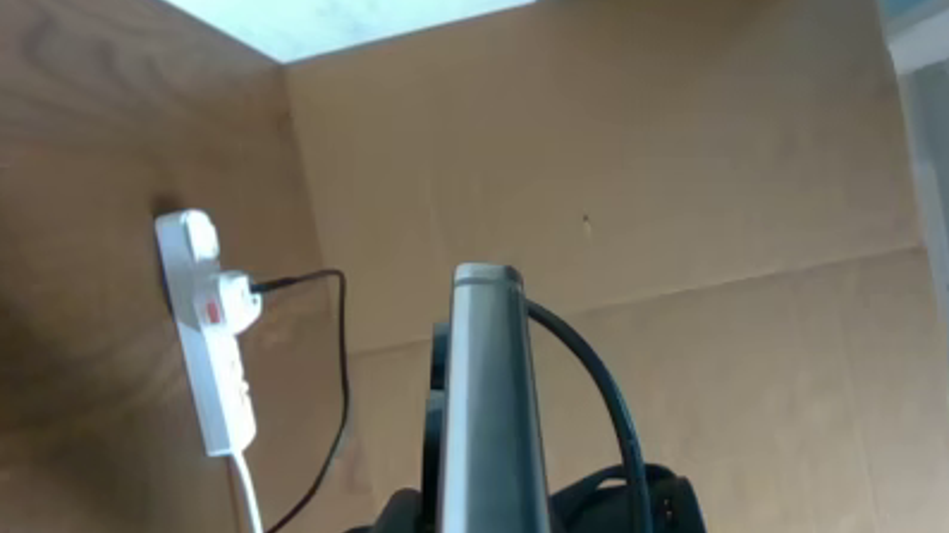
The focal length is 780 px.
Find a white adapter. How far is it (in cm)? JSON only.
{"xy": [216, 304], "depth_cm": 61.7}
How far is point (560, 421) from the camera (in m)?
1.031
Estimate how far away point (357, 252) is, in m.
1.062
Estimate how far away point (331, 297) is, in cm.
107.7
